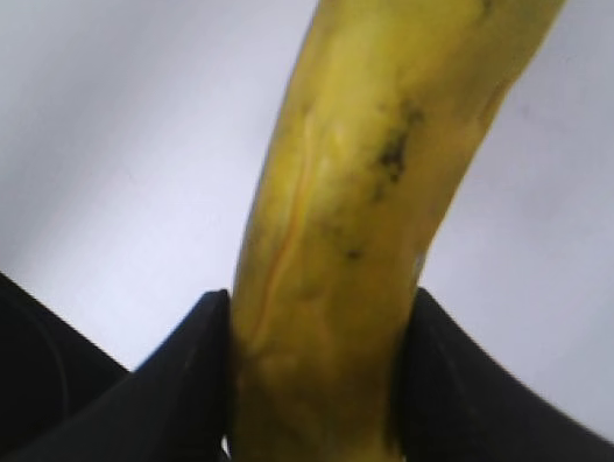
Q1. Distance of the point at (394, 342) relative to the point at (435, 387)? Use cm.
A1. 1.2 cm.

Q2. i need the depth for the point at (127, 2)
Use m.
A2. 0.284 m.

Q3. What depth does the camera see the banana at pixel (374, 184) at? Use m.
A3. 0.083 m.

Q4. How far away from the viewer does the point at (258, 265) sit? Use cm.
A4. 9.3 cm.

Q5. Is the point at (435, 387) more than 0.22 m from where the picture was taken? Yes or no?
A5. No.

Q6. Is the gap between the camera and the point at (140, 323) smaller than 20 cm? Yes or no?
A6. No.

